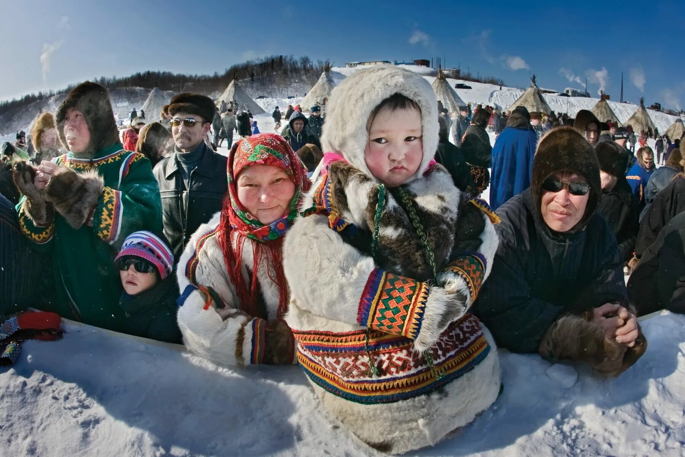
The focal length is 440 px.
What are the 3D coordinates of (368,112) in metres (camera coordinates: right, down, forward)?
(0.08, -0.36, 1.37)

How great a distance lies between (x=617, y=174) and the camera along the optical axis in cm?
351

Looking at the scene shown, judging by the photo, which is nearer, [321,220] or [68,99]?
[321,220]

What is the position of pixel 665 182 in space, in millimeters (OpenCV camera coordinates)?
(3277, -465, 4418)

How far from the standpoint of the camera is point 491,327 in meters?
1.82

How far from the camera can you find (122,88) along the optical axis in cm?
4631

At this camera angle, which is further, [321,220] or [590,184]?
[590,184]

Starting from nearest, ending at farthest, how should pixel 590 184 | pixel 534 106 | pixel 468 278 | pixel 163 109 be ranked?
pixel 468 278 < pixel 590 184 < pixel 163 109 < pixel 534 106

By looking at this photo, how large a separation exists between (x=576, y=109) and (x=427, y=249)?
47.8 m

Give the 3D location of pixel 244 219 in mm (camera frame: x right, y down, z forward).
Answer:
(-401, -38, 1790)

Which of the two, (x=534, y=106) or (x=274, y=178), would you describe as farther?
(x=534, y=106)

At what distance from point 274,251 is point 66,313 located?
1093 millimetres

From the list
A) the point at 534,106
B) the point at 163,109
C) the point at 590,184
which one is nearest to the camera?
the point at 590,184

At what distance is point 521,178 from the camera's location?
459cm

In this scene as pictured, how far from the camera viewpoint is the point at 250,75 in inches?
1957

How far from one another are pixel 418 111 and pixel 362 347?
792 millimetres

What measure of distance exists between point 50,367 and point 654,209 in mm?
3708

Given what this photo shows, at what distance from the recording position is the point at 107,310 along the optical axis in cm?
203

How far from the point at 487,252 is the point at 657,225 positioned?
234 cm

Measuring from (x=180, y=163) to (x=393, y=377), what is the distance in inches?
94.6

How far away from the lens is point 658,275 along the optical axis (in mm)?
2203

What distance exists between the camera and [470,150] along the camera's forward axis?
6.01 meters

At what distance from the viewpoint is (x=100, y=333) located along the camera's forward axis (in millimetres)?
1875
